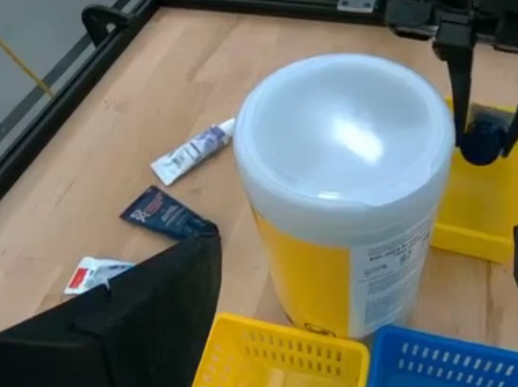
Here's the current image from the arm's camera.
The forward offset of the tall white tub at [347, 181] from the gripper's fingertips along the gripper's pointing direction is 77 mm.
